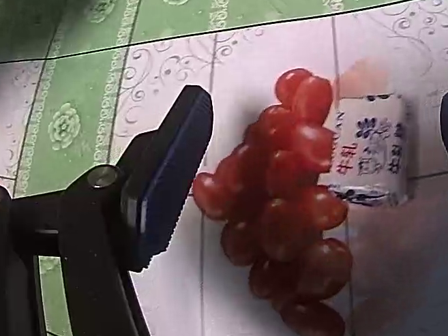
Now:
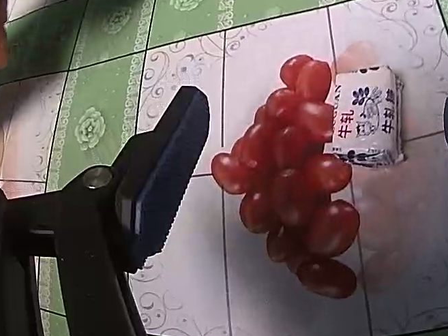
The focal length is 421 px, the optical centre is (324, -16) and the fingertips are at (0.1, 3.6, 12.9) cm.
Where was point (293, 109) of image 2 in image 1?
[287, 131]
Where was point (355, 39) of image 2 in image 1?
[362, 56]
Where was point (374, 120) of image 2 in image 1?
[379, 157]
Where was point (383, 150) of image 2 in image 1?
[388, 192]
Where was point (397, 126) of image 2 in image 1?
[405, 164]
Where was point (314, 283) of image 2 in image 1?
[299, 324]
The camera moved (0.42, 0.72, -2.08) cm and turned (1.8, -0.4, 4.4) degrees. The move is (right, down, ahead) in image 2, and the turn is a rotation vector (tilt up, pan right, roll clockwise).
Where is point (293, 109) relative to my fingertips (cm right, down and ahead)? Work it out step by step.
Same point in image 1: (287, 131)
Lens distortion: small
Without the rotation = (287, 131) rotated by (-1.8, 0.4, -4.4) degrees = (302, 148)
Disparity in y = 148 - 109 = 39 px
Pixels from centre = 148 - (-16) = 164 px
Depth = (focal length · move down - pixels from centre · move ahead) / disparity = (421 · 0.72 - 164 · (-2.08)) / 39 = (303.12 - (-341.12)) / 39 = 644.24 / 39 = 16.5 cm
Right of the camera ≈ -1.3 cm
Down from the camera ≈ 5.1 cm
From the fingertips = (right, down, depth) - fingertips = (-1.3, 5.1, 16.5) - (0.1, 3.6, 12.9) = (-1.4, 1.5, 3.6) cm
Would closing now pinch that exact spot? no
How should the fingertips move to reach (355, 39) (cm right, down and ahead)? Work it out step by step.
Same point in image 1: (362, 56)
Lens distortion: small
Without the rotation = (362, 56) rotated by (-1.8, 0.4, -4.4) degrees = (371, 66)
Disparity in y = 66 - 39 = 27 px
Pixels from centre = 66 - (-16) = 82 px
Depth = (focal length · move down - pixels from centre · move ahead) / disparity = (421 · 0.72 - 82 · (-2.08)) / 27 = (303.12 - (-170.56)) / 27 = 473.68 / 27 = 17.5 cm
Right of the camera = (x - centre x) · depth / focal length = (355 - 324) · 17.5 / 421 = 1.3 cm
Down from the camera = (y - centre y) · depth / focal length = (39 - (-16)) · 17.5 / 421 = 2.3 cm
From the fingertips = (right, down, depth) - fingertips = (1.3, 2.3, 17.5) - (0.1, 3.6, 12.9) = (1.2, -1.3, 4.6) cm
Would closing now pinch that exact spot? no
